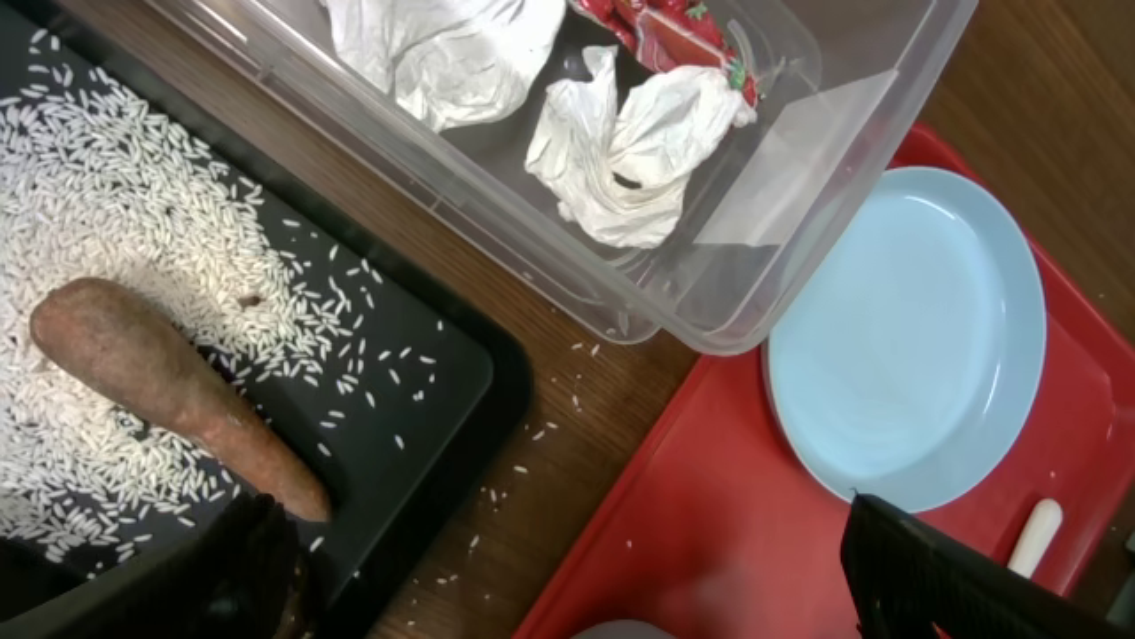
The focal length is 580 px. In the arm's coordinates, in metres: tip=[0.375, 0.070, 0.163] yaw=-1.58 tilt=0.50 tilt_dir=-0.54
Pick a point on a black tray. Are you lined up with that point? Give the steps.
Black tray: pixel (428, 409)
Spot straight below the gripper: (463, 384)
Offset right in the image: about -0.016 m
Offset up in the image: about -0.011 m
Image right, in the arm's axes = (cos(yaw), sin(yaw)) = (cos(-1.58), sin(-1.58)) = (-0.009, -1.000)
Image up, in the arm's axes = (-sin(yaw), cos(yaw)) = (1.000, -0.009)
Move = offset right * image right + offset up * image up = -0.016 * (-0.009, -1.000) + (-0.011) * (1.000, -0.009) = (-0.011, 0.016) m
Goal = tip + move = (0.375, 0.070) + (-0.011, 0.016) = (0.364, 0.086) m
Distance to move = sqrt((-0.011)^2 + 0.016^2) = 0.019 m
Lined up (within 0.02 m)? 0.019 < 0.02, so yes
